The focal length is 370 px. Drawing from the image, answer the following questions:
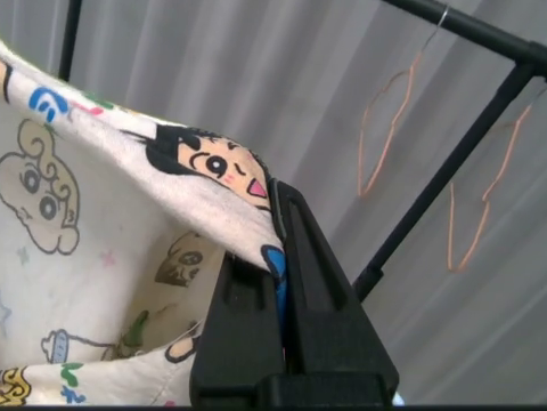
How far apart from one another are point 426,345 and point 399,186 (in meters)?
0.586

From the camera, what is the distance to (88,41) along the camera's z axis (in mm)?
1312

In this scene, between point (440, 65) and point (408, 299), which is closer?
point (440, 65)

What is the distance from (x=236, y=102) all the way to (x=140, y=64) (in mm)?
386

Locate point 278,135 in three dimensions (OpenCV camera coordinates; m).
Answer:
(0.014, -0.232, 1.229)

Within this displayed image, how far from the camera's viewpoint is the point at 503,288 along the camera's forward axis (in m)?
1.184

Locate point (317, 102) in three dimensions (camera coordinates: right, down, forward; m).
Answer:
(0.133, -0.320, 1.160)

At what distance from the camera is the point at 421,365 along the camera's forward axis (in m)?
1.367

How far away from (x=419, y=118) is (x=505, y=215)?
372mm

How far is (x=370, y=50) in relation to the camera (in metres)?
1.074

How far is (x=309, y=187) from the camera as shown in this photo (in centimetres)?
125.2

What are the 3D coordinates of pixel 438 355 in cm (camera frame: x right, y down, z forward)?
(56.8, 52.1, 132.9)

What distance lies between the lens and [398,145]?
3.722 feet

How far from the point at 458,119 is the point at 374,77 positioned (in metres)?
0.260

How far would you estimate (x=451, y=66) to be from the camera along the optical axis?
1.032 m

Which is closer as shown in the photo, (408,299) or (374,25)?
(374,25)

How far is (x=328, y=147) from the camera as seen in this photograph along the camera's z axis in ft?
3.923

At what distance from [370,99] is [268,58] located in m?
0.338

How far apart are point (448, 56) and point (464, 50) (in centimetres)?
3.8

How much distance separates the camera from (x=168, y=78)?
4.172 feet
